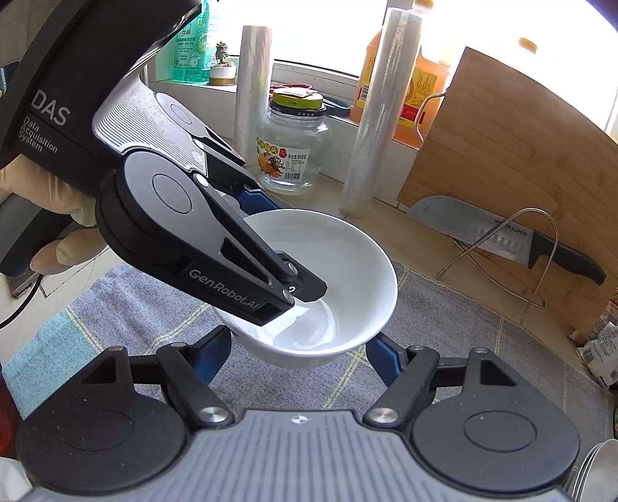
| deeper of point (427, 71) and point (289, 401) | point (427, 71) |
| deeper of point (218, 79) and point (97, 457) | point (218, 79) |
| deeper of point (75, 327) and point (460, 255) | point (460, 255) |
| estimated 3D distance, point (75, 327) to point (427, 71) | 531 millimeters |
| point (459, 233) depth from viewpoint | 323 millimeters |
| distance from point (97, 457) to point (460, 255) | 389 millimeters |
